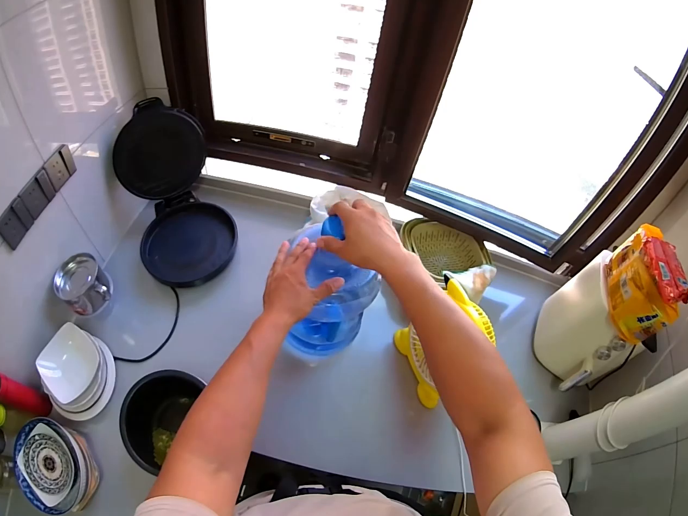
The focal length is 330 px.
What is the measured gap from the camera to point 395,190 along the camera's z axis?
854 mm

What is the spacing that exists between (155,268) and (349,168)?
24.80 inches

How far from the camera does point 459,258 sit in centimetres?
94.5

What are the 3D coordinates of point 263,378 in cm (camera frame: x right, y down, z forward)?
(-10.2, 15.5, 40.0)

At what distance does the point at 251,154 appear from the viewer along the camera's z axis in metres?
0.957

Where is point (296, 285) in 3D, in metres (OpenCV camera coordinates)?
(-0.073, 0.042, 0.505)

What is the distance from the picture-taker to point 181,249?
0.838 m

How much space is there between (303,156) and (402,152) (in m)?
0.327

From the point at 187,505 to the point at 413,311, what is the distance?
33.4cm

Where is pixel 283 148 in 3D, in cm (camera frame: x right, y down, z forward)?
(-17.7, -33.1, 95.5)

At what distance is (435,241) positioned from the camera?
0.959m

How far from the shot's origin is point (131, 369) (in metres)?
0.666

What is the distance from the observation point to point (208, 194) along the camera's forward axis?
108.6 cm

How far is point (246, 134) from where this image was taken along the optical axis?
94.8 centimetres

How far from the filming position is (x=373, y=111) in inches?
32.16

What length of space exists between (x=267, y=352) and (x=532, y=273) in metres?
0.972
